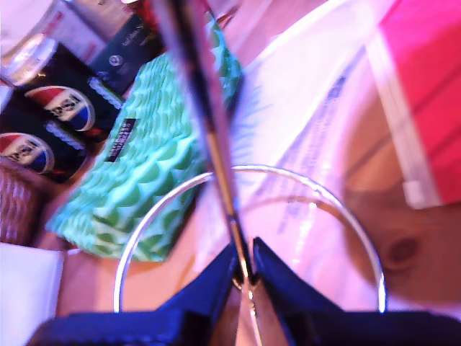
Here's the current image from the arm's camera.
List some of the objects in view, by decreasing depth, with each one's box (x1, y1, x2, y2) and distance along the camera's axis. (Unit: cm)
1. dark green box: [90, 14, 164, 94], 41.3 cm
2. brown woven basket: [0, 160, 39, 245], 35.2 cm
3. black Pepsi can: [0, 86, 87, 183], 33.1 cm
4. black Pepsi can: [2, 34, 122, 142], 31.1 cm
5. teal textured pouch: [47, 13, 242, 261], 29.6 cm

